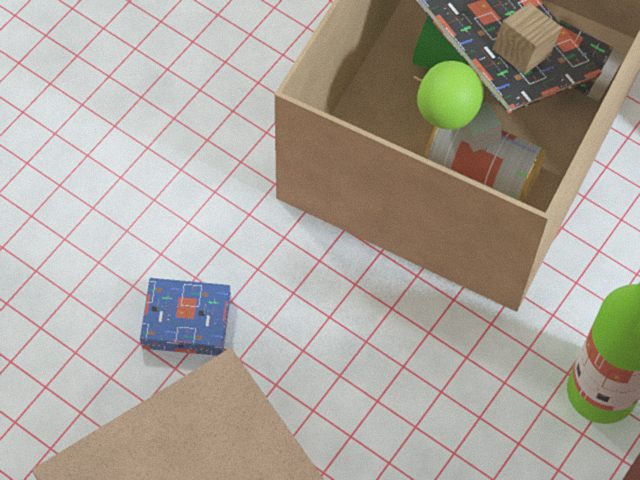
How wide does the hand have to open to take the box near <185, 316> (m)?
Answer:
0.09
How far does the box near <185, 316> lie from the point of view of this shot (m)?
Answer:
1.59
